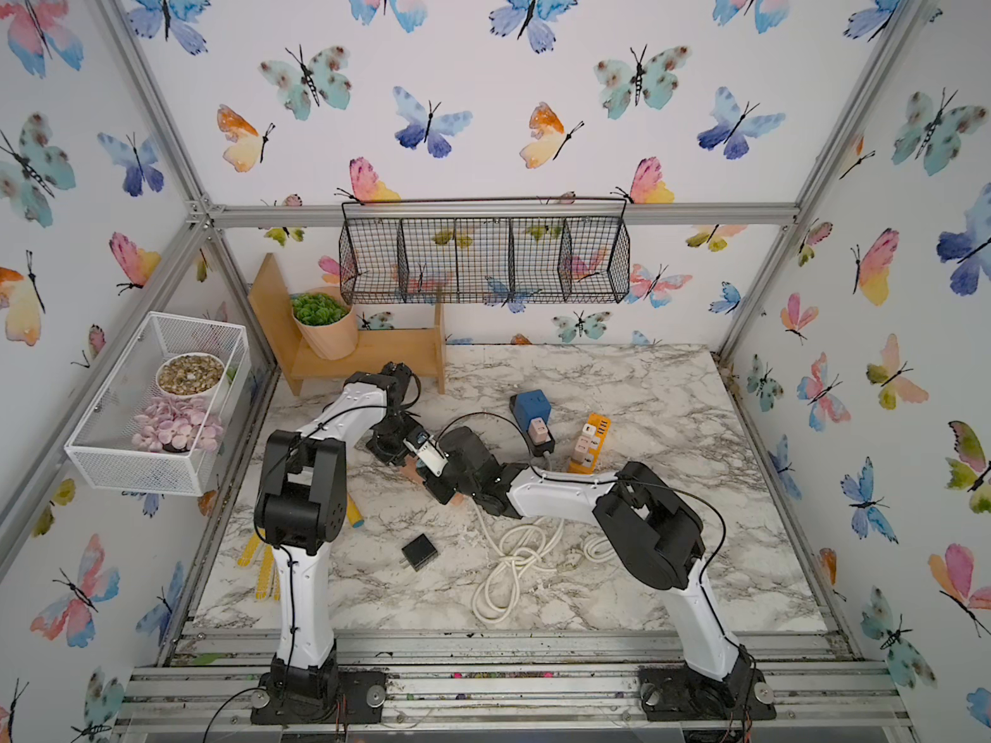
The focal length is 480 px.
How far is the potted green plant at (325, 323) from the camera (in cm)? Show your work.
True size ≈ 13.8 cm
Opposite edges: (293, 323), (357, 323)
Size in pixels = 357 − 293 = 64 px
Distance = focal length × true size ÷ size in pixels = 480 × 13.8 ÷ 64 = 103.5 cm
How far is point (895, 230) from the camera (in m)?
0.756
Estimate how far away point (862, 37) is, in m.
0.747
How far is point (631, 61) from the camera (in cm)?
77.8
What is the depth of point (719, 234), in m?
1.018
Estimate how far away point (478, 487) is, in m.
0.755
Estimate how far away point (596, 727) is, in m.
0.732
